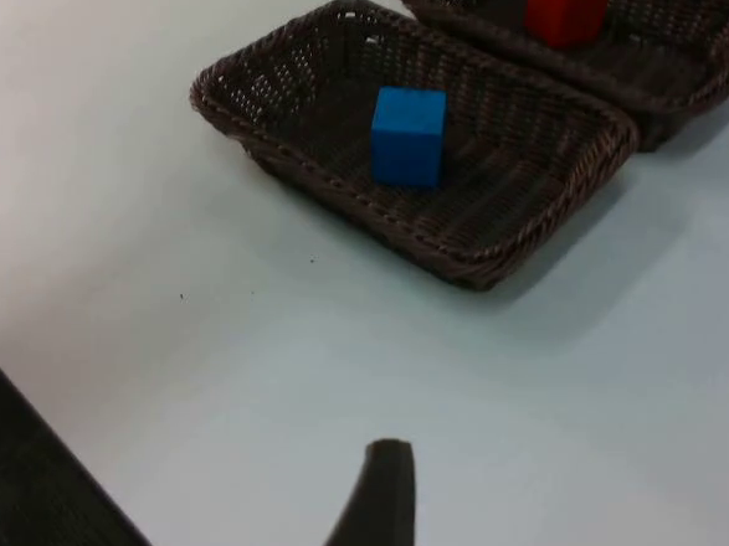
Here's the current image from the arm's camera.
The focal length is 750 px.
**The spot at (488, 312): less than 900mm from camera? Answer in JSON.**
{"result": true}

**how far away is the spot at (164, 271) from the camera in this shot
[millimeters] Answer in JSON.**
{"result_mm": 527}

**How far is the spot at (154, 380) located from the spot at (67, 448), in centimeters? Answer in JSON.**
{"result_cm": 6.3}

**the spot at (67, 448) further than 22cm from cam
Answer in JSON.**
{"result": true}

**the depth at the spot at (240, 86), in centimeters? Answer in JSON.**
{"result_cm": 59.2}

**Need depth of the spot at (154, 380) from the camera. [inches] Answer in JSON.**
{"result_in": 18.3}

